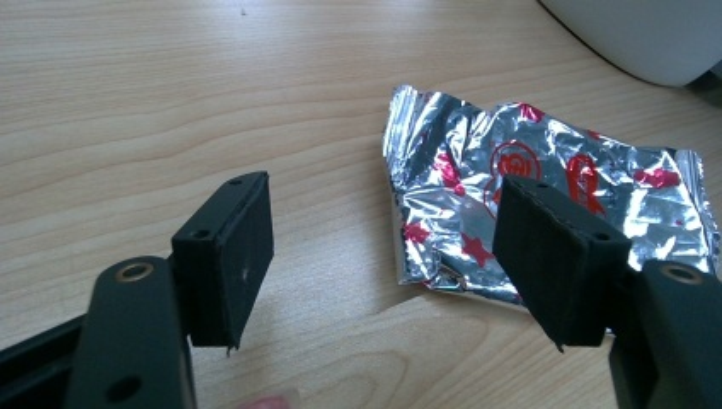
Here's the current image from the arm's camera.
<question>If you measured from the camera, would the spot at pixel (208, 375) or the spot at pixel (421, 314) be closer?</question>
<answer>The spot at pixel (208, 375).</answer>
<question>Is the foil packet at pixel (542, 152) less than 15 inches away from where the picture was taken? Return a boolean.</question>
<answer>True</answer>
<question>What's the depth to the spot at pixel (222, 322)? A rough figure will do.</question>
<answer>3 inches.</answer>
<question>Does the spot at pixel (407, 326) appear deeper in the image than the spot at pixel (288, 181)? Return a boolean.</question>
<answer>False</answer>
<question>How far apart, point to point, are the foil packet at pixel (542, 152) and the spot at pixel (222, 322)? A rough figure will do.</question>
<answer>6 inches.</answer>
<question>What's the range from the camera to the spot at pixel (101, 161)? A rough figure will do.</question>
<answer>6 inches.</answer>
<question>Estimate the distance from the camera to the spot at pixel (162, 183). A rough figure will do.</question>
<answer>6 inches.</answer>
